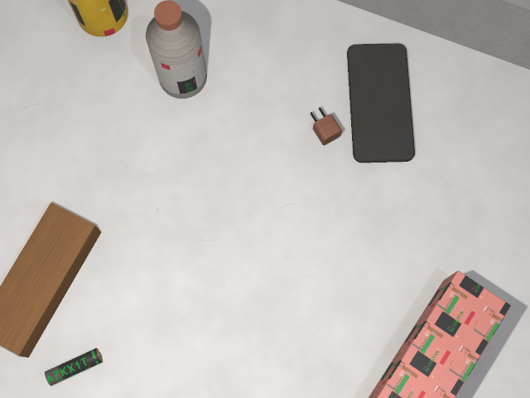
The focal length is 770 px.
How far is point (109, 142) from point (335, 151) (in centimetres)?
28.8

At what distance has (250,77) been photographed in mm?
1008

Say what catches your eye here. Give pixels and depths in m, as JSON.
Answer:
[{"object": "block", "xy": [42, 277], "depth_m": 0.901}, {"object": "phone", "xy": [380, 103], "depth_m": 0.992}]

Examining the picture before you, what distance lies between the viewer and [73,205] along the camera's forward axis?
0.96m

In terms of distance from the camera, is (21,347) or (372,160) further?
(372,160)

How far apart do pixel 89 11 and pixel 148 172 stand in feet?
0.69

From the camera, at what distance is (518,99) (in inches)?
39.49

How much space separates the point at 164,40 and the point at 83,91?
0.19 metres

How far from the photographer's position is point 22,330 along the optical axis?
0.89 m

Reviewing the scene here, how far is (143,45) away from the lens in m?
1.02

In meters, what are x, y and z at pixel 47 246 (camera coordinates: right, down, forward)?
(-0.256, 0.056, 0.910)

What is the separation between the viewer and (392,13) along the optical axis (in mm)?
1904

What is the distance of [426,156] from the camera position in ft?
3.22

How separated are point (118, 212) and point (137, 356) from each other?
7.01 inches

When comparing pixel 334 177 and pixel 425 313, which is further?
pixel 334 177

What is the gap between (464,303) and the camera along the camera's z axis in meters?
0.86

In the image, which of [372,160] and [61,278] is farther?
[372,160]

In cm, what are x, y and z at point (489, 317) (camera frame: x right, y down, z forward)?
(24.9, 13.1, 85.7)
